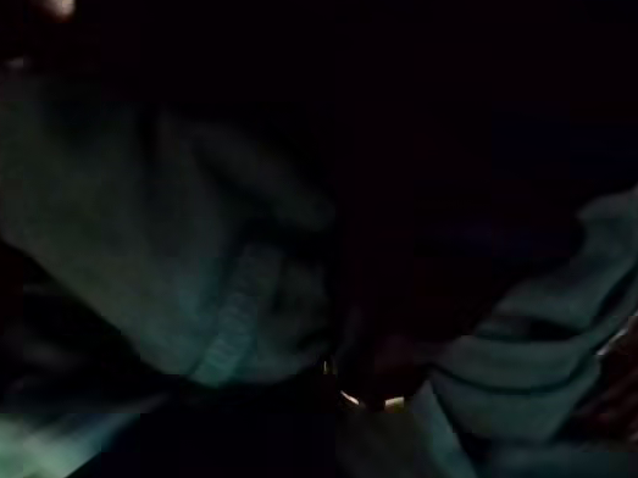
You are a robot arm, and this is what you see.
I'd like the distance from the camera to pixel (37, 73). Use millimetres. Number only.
95
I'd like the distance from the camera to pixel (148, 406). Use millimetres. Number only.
116
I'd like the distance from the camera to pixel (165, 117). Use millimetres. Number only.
97
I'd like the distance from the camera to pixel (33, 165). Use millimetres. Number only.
103
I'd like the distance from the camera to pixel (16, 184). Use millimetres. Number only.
106
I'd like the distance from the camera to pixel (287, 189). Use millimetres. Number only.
131
